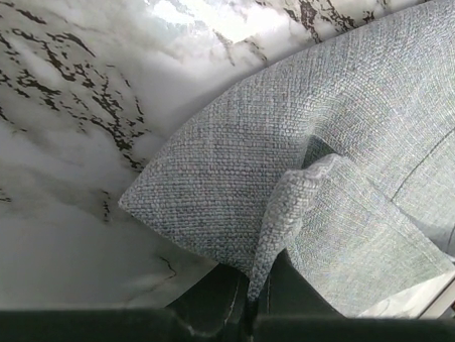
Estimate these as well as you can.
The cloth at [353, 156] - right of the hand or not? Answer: Yes.
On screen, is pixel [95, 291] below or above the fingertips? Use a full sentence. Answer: In the image, pixel [95, 291] is below the fingertips.
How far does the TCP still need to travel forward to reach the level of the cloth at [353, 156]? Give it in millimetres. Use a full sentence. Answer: The axial distance from the jaws to the cloth at [353, 156] is 28 millimetres.
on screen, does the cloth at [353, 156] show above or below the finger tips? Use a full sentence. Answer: The cloth at [353, 156] appears above the finger tips in the photo.
